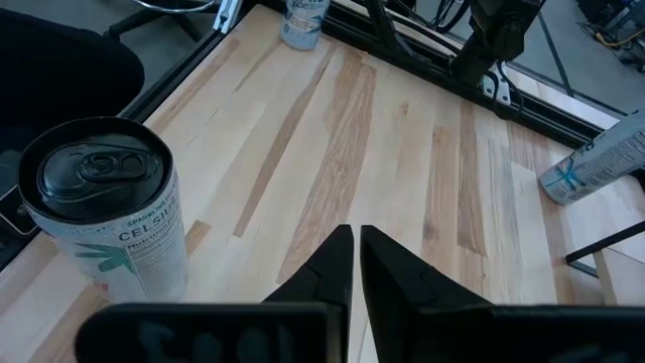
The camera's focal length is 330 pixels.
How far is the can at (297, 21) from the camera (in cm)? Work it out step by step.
Physical size: about 5.1 cm
Opposite edges: (284, 19), (321, 26)
Size in the image = sqrt((321 - 284)^2 + (26 - 19)^2) = 38 px
Depth = focal length * physical size / size in the image = 330 * 5.1 / 38 = 44.3 cm
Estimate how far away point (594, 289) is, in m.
0.394
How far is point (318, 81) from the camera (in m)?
0.453
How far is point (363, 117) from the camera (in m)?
0.439
